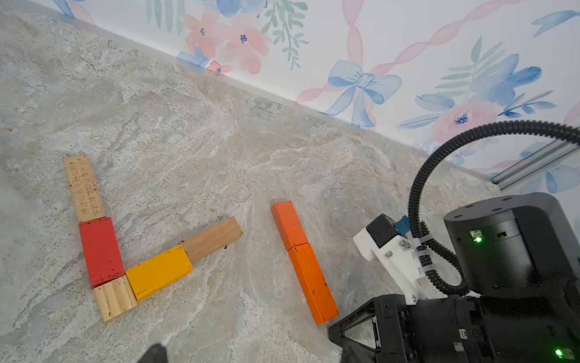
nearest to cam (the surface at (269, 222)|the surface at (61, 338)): the surface at (61, 338)
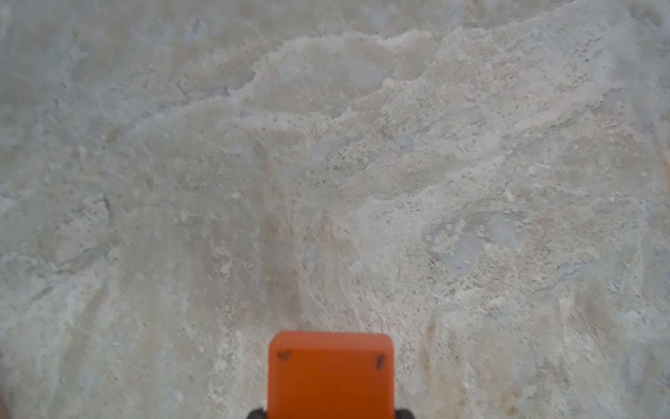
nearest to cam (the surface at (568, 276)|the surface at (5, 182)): the surface at (5, 182)
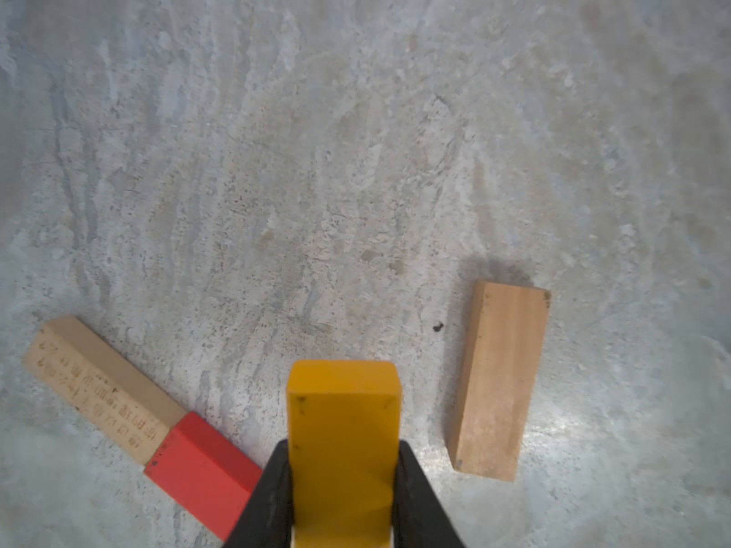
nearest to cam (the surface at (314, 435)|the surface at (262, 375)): the surface at (314, 435)
